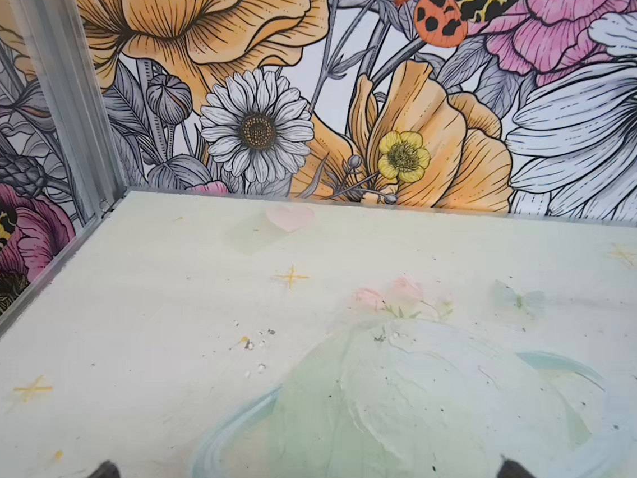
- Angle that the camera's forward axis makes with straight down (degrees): 56
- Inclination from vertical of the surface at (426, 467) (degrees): 90
